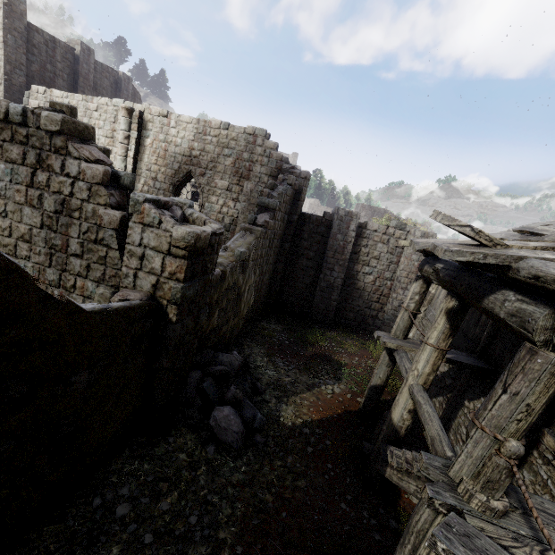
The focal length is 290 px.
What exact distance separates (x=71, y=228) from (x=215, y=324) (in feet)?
14.7

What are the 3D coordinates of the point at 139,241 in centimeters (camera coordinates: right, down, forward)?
(-261, -68, 544)

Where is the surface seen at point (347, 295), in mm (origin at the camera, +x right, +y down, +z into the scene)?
(4020, 1017, 16400)

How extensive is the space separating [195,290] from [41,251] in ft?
12.4

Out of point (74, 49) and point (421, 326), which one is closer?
point (421, 326)

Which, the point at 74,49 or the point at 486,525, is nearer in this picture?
the point at 486,525

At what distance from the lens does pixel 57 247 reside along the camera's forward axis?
20.9 feet

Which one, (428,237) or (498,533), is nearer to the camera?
(498,533)

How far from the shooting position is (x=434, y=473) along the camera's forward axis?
3423 mm

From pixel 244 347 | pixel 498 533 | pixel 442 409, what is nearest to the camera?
pixel 498 533

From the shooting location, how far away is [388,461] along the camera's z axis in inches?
210

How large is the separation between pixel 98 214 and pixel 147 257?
167 centimetres

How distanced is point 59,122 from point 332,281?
12918 millimetres

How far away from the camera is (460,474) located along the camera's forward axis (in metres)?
3.28

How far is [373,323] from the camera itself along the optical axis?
16796mm

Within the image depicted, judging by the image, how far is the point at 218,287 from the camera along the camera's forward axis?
805cm

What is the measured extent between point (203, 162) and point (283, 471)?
47.1 ft

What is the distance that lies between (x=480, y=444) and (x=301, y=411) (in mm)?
5448

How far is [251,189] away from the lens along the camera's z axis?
48.5 feet

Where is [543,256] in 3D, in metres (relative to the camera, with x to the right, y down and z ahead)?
(3.14, -0.24, 3.34)

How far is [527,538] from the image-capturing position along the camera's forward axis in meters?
2.84

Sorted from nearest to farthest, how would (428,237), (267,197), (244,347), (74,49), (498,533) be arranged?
(498,533)
(244,347)
(267,197)
(428,237)
(74,49)

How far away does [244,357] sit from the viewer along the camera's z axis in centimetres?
937
